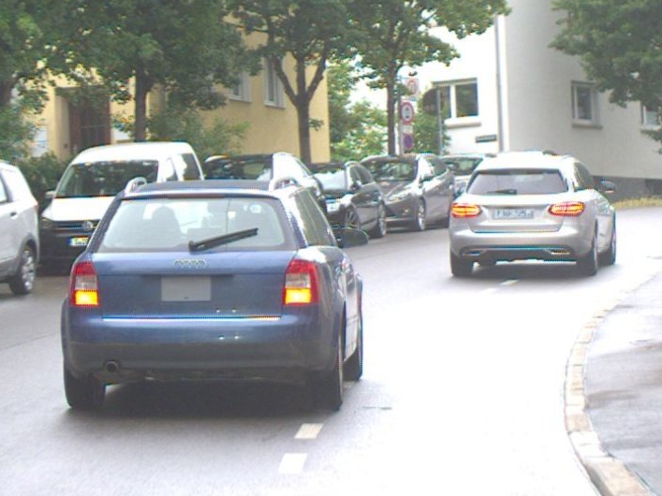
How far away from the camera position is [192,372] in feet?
61.1

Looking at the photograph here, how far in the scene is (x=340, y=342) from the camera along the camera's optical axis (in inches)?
738

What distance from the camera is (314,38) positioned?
220ft

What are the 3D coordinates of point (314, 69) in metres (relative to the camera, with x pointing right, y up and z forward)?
(-0.38, 3.94, 71.33)

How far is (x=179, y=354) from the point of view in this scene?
18628 mm

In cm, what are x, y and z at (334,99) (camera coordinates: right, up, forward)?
(8, 294, 6408)

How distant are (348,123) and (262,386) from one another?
54.0 m

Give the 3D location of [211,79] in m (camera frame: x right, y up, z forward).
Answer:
(-2.07, 2.92, 55.79)

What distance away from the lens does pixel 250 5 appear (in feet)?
183

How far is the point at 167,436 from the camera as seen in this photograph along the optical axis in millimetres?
18446

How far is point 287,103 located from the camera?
69.7 meters

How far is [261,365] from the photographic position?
18661 millimetres

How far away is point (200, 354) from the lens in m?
18.6
